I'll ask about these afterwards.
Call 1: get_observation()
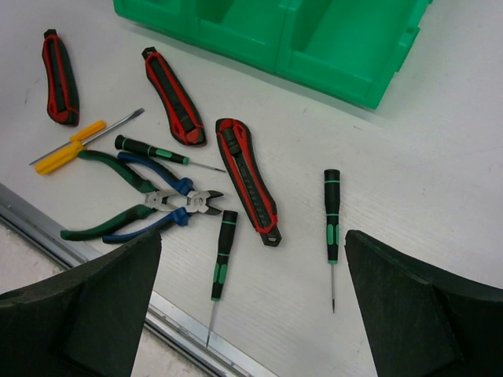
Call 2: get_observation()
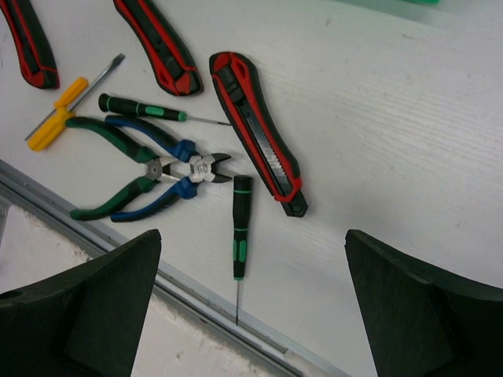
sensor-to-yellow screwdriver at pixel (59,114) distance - 34 centimeters
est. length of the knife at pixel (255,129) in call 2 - 15 centimeters
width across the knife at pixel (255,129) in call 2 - 3 centimeters
